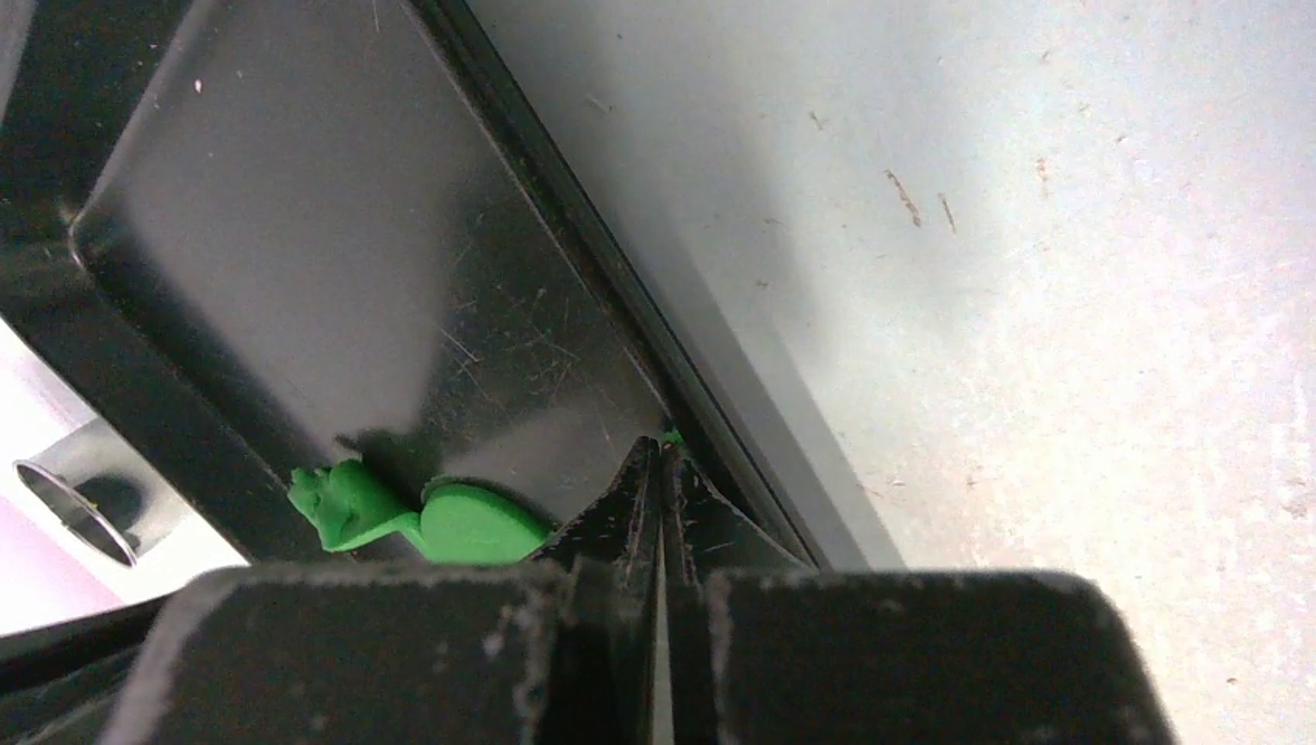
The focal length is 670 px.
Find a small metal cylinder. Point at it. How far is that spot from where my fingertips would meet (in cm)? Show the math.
Where the fingertips would meet: pixel (660, 454), depth ~ 14.9 cm
Small metal cylinder: pixel (89, 477), depth ~ 29.4 cm
Ahead = object depth - fingertip depth = 29.4 - 14.9 = 14.5 cm
Right of the fingertips ~ -25.5 cm
Down from the fingertips ~ 2.8 cm
Total distance = sqrt(ahead**2 + right**2 + down**2) = sqrt(14.5**2 + (-25.5)**2 + 2.8**2) = 29.5 cm
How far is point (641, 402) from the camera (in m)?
0.15
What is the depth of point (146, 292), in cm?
22.6
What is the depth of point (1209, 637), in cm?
12.2
